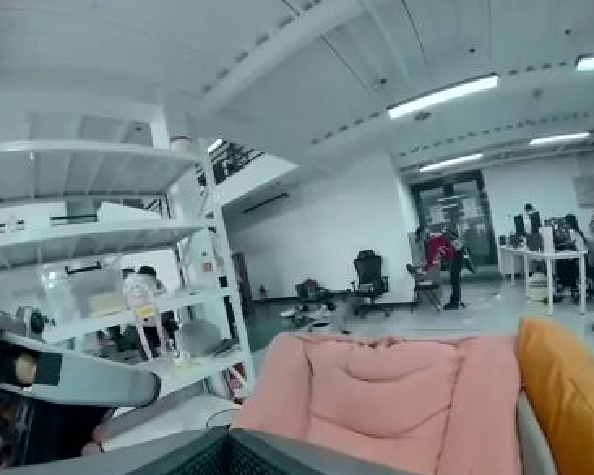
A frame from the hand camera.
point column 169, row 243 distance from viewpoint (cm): 168
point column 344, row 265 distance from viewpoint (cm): 484
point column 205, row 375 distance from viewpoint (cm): 111
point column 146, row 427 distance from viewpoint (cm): 110
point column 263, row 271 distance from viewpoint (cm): 551
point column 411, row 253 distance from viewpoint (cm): 442
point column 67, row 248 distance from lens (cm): 91
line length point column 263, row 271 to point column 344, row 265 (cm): 180
